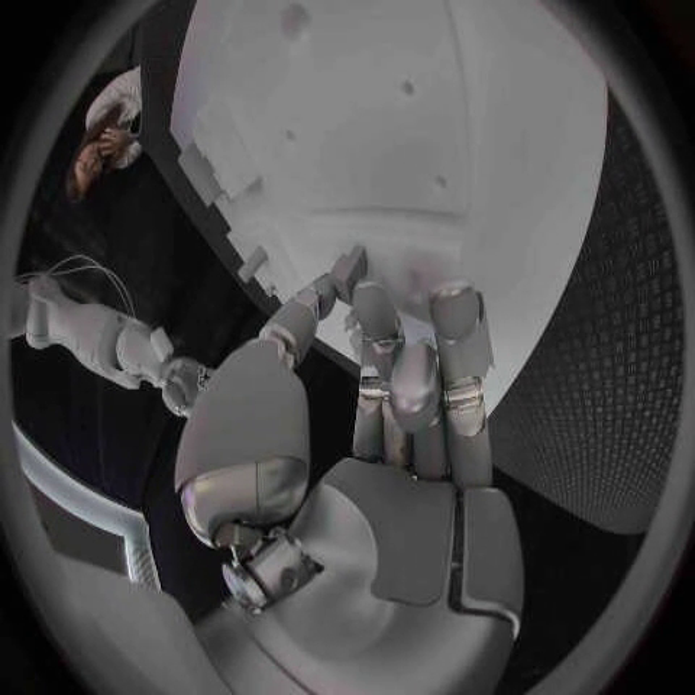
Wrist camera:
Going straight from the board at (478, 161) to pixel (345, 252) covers 96 millimeters.
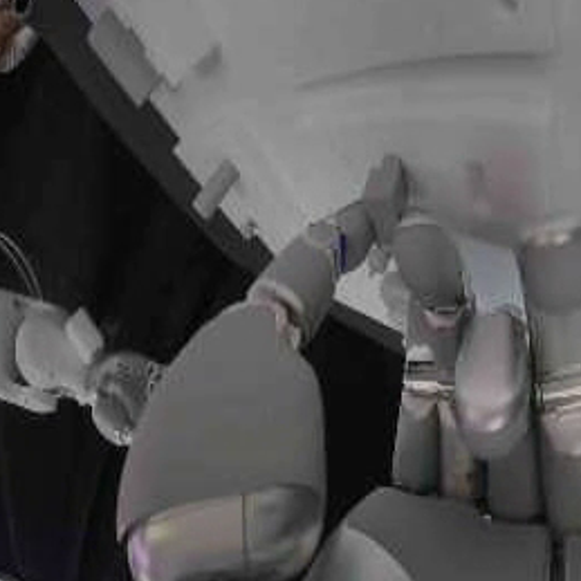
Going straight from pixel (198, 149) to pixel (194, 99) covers 38 millimeters.
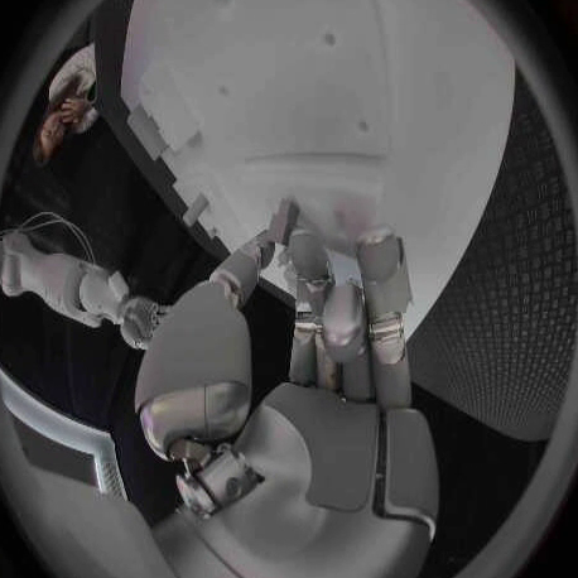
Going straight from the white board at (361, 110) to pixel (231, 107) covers 80 millimeters.
